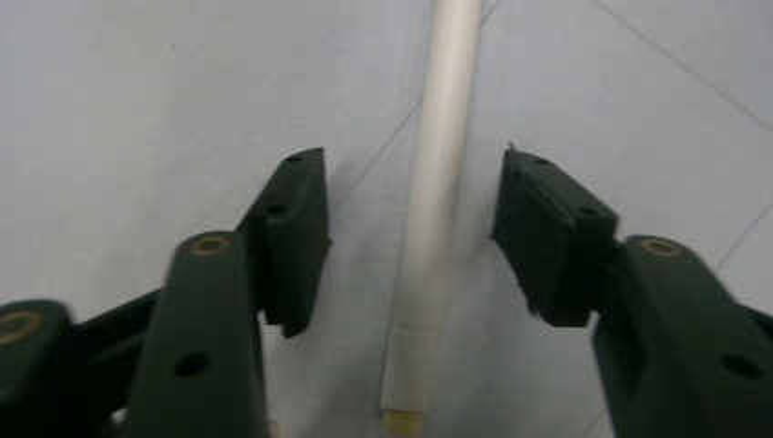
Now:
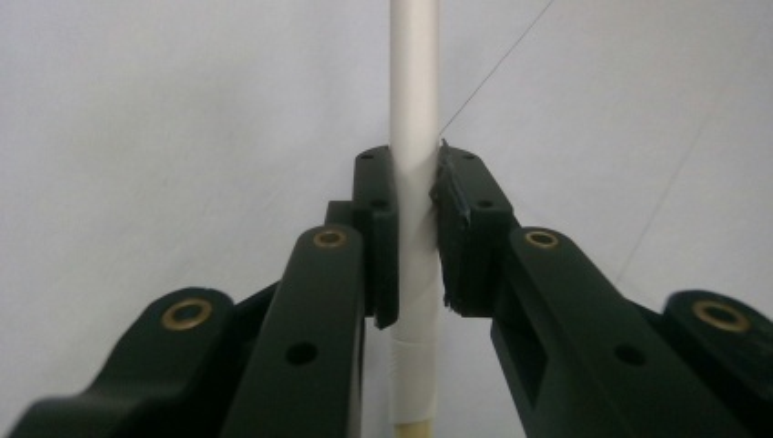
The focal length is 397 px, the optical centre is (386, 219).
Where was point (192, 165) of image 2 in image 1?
[197, 23]
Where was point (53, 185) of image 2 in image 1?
[40, 61]
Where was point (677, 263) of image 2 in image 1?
out of view
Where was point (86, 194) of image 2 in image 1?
[79, 71]
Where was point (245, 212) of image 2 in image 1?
[269, 85]
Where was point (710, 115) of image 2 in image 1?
out of view
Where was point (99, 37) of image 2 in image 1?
out of view
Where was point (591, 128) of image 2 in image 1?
out of view
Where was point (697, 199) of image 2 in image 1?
out of view
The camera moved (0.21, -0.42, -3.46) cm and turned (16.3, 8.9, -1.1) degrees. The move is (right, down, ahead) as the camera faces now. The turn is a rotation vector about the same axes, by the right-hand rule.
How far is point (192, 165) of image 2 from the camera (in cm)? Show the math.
Match in image 1: (197, 23)
Lens distortion: small
Without the rotation = (197, 23) rotated by (-16.3, -8.9, 1.1) degrees = (141, 135)
Parallax in x = 141 - 192 = -51 px
Pixels from centre = 141 - 386 = -245 px
Depth = (focal length · move right - pixels from centre · move ahead) / parallax = (397 · 0.21 - (-245) · (-3.46)) / (-51) = (83.37 - 847.7) / (-51) = -764.33 / (-51) = 15.0 cm
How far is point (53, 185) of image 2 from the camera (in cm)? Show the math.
Match in image 1: (40, 61)
Lens distortion: small
Without the rotation = (40, 61) rotated by (-16.3, -8.9, 1.1) degrees = (-49, 159)
Parallax in x = -49 - 53 = -102 px
Pixels from centre = -49 - 386 = -435 px
Depth = (focal length · move right - pixels from centre · move ahead) / parallax = (397 · 0.21 - (-435) · (-3.46)) / (-102) = (83.37 - 1505.1) / (-102) = -1421.73 / (-102) = 13.9 cm
